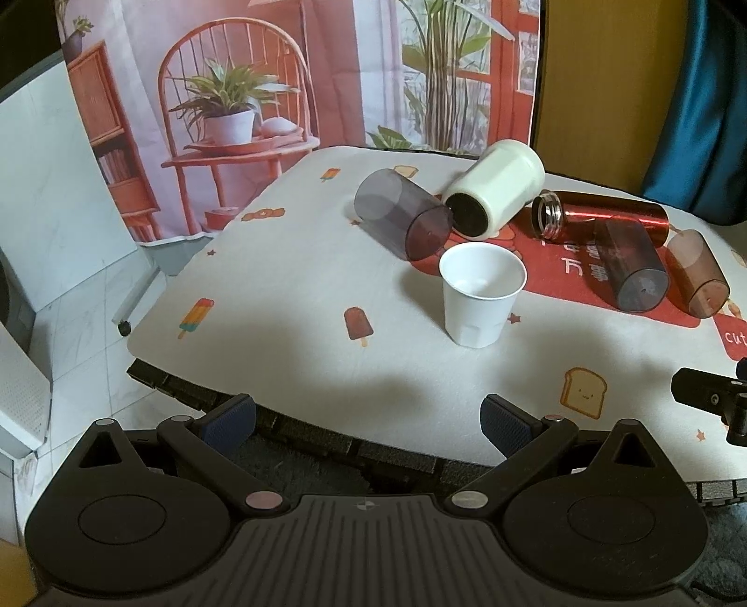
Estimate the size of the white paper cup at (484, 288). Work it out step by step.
Physical size ~ 8.4 cm
Edges: (480, 242), (490, 344)
Apparent size = sqrt((490 - 480)**2 + (344 - 242)**2) = 102 px
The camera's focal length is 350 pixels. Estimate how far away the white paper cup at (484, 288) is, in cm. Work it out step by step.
Depth = focal length * physical size / apparent size = 350 * 8.4 / 102 = 28.8 cm
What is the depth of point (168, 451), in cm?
8.0
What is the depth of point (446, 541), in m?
0.05
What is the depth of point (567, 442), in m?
0.08
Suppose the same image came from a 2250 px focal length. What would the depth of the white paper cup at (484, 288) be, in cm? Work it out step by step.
Depth = focal length * physical size / apparent size = 2250 * 8.4 / 102 = 185.3 cm
